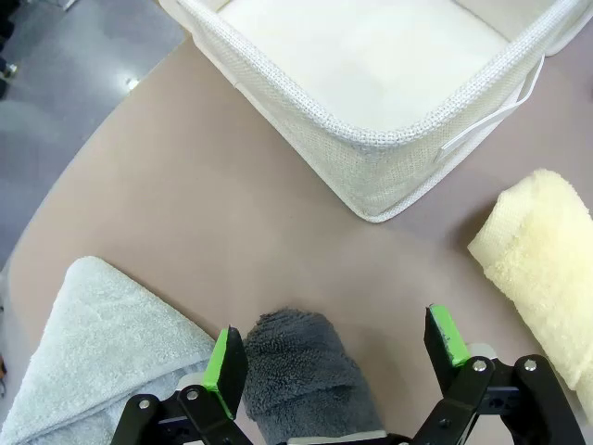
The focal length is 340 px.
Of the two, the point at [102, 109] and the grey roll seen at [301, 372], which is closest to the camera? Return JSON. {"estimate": "grey roll seen at [301, 372]"}
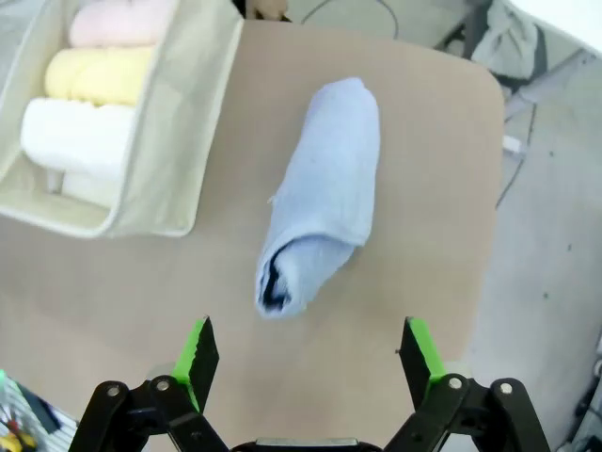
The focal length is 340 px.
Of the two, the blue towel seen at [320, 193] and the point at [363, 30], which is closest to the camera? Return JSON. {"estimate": "blue towel seen at [320, 193]"}
